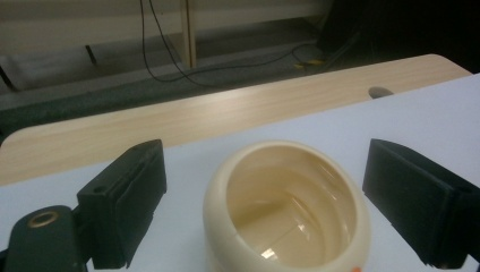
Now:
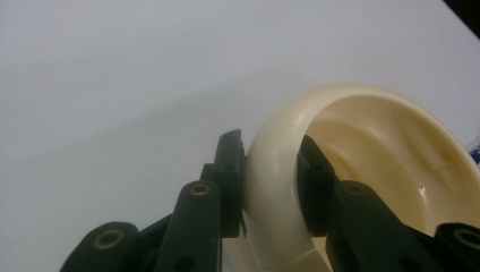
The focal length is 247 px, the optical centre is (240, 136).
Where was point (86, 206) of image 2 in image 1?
out of view
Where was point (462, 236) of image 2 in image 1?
on the gripper
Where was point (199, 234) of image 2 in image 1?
on the gripper
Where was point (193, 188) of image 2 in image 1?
on the gripper
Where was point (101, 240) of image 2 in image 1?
on the gripper
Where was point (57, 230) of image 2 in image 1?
out of view
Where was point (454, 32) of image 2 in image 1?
out of view
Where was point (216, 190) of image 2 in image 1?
on the gripper
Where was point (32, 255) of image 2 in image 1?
out of view
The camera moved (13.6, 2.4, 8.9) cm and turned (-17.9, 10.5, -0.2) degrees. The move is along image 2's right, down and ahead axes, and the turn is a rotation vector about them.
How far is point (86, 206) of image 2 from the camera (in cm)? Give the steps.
In image 1: out of view, so can't triangulate
Depth by eye ≈ 15.0 cm
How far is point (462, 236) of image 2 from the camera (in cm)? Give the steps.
In image 1: it moves with the camera, so can't triangulate
Depth by eye ≈ 5.7 cm
